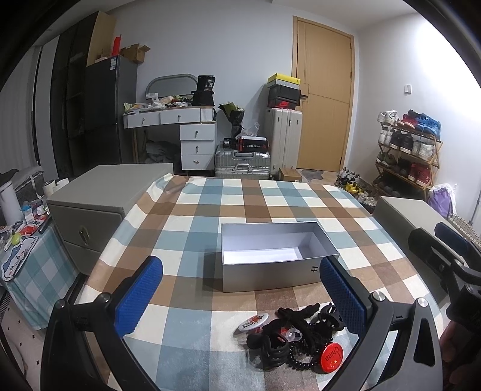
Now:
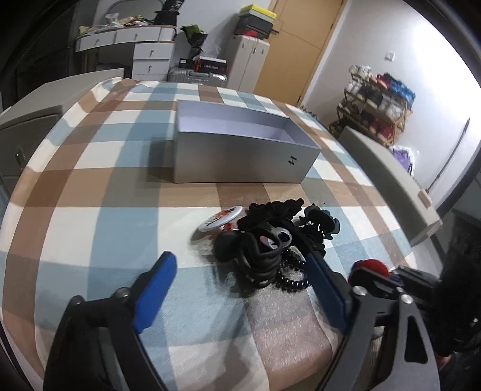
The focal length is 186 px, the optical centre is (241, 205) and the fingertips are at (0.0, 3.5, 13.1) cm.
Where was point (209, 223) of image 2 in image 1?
[245, 325]
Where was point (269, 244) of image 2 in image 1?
[283, 341]
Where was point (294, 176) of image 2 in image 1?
[318, 277]
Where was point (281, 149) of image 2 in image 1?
[304, 264]
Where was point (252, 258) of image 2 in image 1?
[268, 351]
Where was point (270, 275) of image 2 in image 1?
[281, 359]
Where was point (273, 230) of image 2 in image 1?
[285, 333]
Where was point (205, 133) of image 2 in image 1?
[243, 263]
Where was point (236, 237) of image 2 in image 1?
[261, 336]
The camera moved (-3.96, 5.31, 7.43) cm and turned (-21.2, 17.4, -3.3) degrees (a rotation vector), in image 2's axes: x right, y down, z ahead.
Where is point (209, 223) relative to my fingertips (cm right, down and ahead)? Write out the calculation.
Same point in image 1: (245, 325)
Lens distortion: noticeable, but triangulation still works here
With the camera's turn undone = (245, 325) rotated by (21.2, -17.4, 3.3) degrees = (186, 244)
Shift in x = 186 − 209 = -23 px
Pixels from centre = 186 − 241 = -55 px
Depth = (focal length × move right − pixels from centre × move ahead) / shift = (186 × (-3.96) − (-55) × 7.43) / (-23) = (-736.56 − (-408.65)) / (-23) = -327.91 / (-23) = 14.3 cm
Right of the camera = (x − centre x) × depth / focal length = (209 − 241) × 14.3 / 186 = -2.5 cm
Down from the camera = (y − centre y) × depth / focal length = (223 − 205) × 14.3 / 186 = 1.4 cm
From the fingertips = (right, down, depth) − fingertips = (-2.5, 1.4, 14.3) − (0.0, 3.5, 13.1) = (-2.5, -2.1, 1.2) cm
If I closed now, would that point be between the fingertips? no
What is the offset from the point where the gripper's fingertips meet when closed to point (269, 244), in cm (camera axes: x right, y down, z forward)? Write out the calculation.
Same point in image 1: (283, 341)
Lens distortion: too large to triangulate
Depth ≈ 12.7 cm
Right of the camera = (x − centre x) × depth / focal length = (269 − 241) × 12.7 / 186 = 1.9 cm
Down from the camera = (y − centre y) × depth / focal length = (244 − 205) × 12.7 / 186 = 2.7 cm
From the fingertips = (right, down, depth) − fingertips = (1.9, 2.7, 12.7) − (0.0, 3.5, 13.1) = (1.9, -0.8, -0.4) cm
If I closed now, would that point be between the fingertips? maybe
